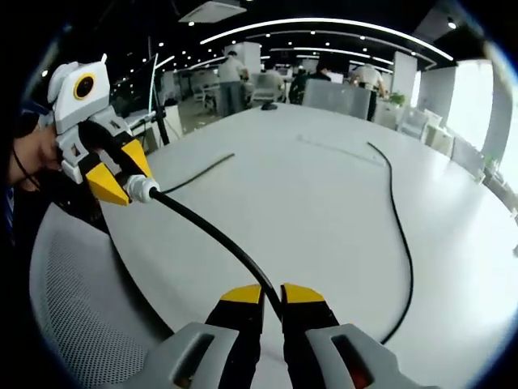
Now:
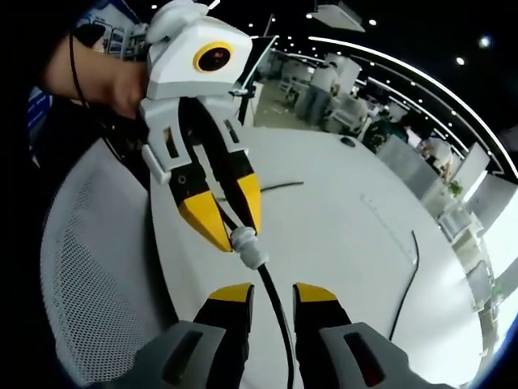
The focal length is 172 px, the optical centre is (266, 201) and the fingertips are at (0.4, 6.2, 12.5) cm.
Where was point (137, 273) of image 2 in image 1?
[120, 303]
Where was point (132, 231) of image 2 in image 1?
[105, 270]
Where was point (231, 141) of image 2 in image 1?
[114, 129]
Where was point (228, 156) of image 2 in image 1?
[115, 140]
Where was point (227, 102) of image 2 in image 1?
[109, 111]
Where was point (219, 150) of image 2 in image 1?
[109, 140]
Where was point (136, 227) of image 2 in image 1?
[109, 267]
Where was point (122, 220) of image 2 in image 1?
[93, 263]
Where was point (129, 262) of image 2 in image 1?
[110, 295]
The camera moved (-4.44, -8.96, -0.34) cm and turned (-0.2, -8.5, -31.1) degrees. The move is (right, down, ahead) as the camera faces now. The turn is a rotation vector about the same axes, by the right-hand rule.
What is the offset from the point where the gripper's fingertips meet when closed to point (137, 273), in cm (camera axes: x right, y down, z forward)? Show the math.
In image 1: (120, 303)
Lens distortion: too large to triangulate
Depth ≈ 18.7 cm
Right of the camera ≈ -19.6 cm
Down from the camera ≈ 10.8 cm
Offset = (right, down, depth) − fingertips = (-19.6, 10.8, 18.7) − (0.4, 6.2, 12.5) = (-20.0, 4.6, 6.2) cm
Between the fingers? no
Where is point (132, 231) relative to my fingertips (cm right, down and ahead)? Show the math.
In image 1: (105, 270)
Lens distortion: too large to triangulate
Depth ≈ 22.3 cm
Right of the camera ≈ -22.9 cm
Down from the camera ≈ 5.1 cm
Offset = (right, down, depth) − fingertips = (-22.9, 5.1, 22.3) − (0.4, 6.2, 12.5) = (-23.3, -1.1, 9.8) cm
Between the fingers? no
